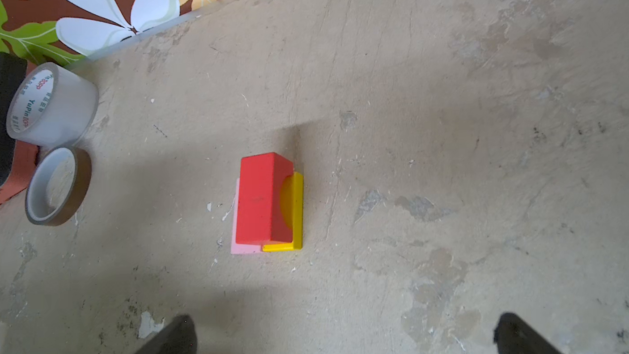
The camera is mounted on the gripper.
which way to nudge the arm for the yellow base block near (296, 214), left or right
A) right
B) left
B)
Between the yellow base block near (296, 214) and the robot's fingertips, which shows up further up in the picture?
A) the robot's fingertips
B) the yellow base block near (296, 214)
B)
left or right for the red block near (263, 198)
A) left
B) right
A)
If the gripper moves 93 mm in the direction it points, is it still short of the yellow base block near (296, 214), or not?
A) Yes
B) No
A)
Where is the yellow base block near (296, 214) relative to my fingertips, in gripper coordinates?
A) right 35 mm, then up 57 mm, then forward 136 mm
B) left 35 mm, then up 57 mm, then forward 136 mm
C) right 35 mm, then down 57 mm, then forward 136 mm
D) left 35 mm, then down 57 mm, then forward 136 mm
D)
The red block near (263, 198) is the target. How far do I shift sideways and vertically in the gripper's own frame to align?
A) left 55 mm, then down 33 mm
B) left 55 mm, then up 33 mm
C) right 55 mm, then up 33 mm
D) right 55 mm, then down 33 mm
A)
